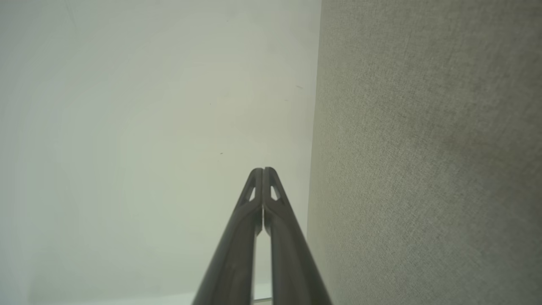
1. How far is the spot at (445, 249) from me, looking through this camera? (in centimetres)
13.3
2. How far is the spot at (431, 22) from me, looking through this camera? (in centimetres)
12.9
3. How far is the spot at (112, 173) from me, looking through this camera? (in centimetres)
46.9
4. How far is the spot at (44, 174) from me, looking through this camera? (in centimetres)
45.9
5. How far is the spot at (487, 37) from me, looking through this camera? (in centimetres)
9.8
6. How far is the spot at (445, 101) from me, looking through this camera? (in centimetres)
12.5
